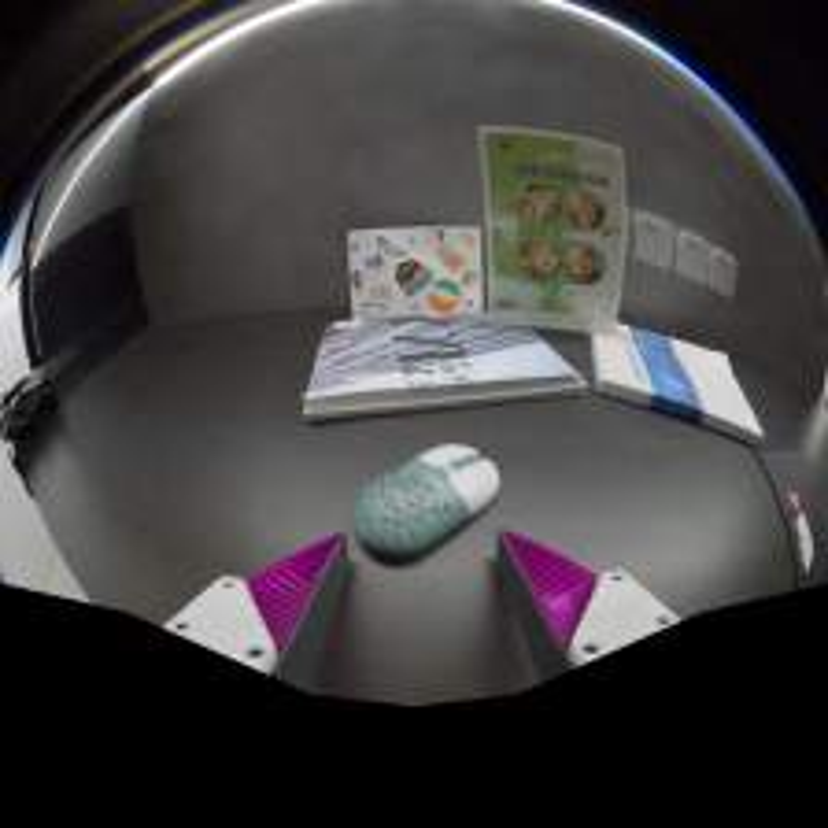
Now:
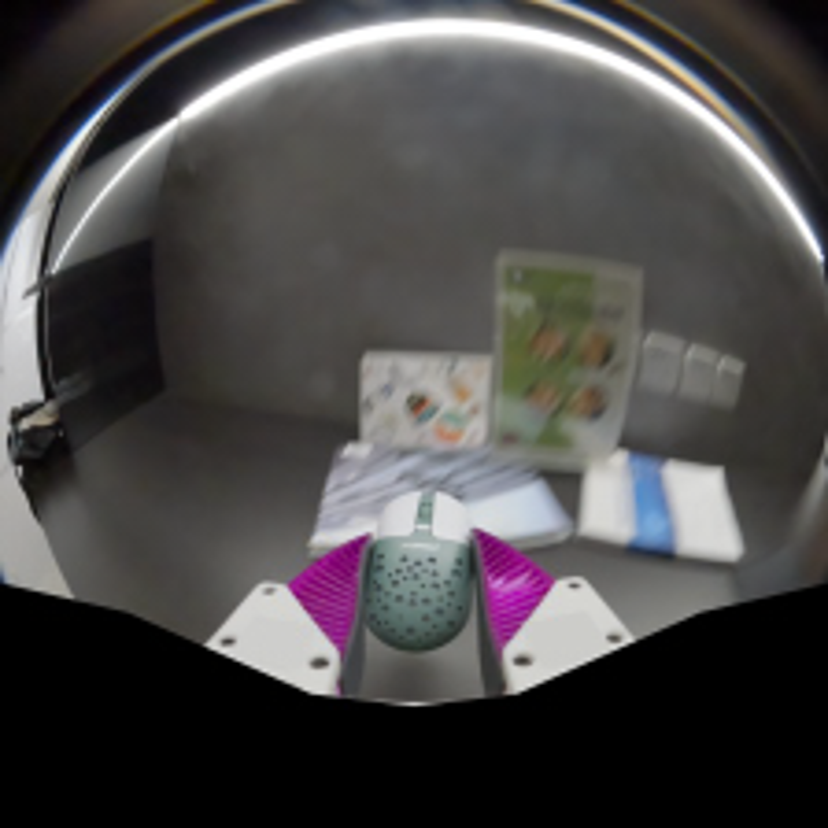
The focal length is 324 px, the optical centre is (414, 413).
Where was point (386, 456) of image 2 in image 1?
[379, 325]
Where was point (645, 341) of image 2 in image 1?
[635, 214]
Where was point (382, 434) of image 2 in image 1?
[374, 305]
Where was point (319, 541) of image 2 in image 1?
[313, 397]
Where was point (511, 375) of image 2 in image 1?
[504, 234]
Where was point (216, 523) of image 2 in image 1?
[201, 411]
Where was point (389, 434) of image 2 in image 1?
[382, 304]
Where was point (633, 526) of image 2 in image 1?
[651, 386]
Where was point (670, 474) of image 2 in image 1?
[678, 347]
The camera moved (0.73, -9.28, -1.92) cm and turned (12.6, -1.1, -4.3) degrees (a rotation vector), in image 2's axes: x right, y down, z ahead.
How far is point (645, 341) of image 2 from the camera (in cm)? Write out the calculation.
In image 1: (635, 214)
Lens distortion: too large to triangulate
Estimated depth ≈ 43.4 cm
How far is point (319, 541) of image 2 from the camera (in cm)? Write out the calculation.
In image 1: (313, 397)
Lens distortion: too large to triangulate
Estimated depth ≈ 32.2 cm
